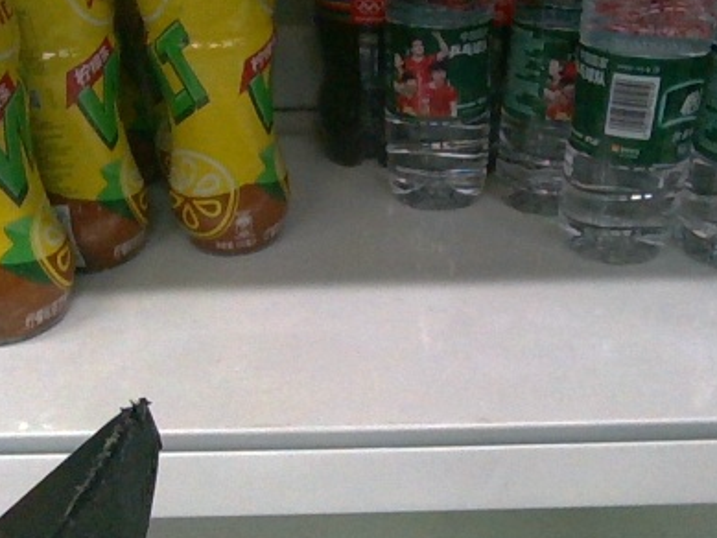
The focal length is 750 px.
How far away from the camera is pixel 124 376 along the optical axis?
335mm

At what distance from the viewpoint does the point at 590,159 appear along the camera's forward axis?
0.385m

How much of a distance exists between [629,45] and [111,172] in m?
0.265

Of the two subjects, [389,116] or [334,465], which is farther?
[389,116]

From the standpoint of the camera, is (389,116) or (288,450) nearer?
(288,450)

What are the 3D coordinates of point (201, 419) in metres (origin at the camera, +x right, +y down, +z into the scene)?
(-0.064, 0.063, 0.311)

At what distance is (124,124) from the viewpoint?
0.424 meters

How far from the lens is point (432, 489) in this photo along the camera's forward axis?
0.305m

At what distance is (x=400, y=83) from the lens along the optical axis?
0.434m

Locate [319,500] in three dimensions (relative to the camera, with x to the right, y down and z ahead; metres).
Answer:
(-0.016, 0.096, 0.307)

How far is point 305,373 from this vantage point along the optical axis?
1.102ft

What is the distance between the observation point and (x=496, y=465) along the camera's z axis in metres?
0.302

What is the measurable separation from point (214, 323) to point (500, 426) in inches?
5.88

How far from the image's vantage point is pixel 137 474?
9.4 centimetres

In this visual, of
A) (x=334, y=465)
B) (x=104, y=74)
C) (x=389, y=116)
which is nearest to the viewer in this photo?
(x=334, y=465)

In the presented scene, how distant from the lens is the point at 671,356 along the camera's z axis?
1.109ft

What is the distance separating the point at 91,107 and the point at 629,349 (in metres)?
0.283

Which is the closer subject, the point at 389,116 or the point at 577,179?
the point at 577,179

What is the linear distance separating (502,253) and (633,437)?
0.146 meters

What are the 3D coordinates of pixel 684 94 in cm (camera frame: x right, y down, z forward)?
(16.0, -8.6, 35.7)

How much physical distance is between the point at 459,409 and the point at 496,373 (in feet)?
0.101

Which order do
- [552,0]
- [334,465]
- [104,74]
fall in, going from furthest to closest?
[552,0] > [104,74] > [334,465]

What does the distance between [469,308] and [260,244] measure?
0.411ft
